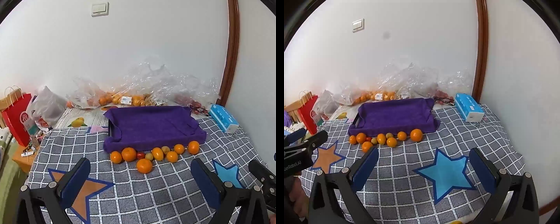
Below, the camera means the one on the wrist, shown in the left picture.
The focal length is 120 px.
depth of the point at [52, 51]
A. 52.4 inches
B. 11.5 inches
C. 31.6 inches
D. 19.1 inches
D.
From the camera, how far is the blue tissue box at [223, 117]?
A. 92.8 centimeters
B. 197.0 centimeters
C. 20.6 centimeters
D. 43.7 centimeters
D.
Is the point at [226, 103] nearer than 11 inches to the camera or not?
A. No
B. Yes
A.
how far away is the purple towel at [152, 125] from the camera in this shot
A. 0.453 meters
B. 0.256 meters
A.
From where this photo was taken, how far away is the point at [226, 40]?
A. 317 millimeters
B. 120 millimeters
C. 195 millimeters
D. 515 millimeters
D.
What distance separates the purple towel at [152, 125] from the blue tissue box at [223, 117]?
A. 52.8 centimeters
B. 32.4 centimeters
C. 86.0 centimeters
B.
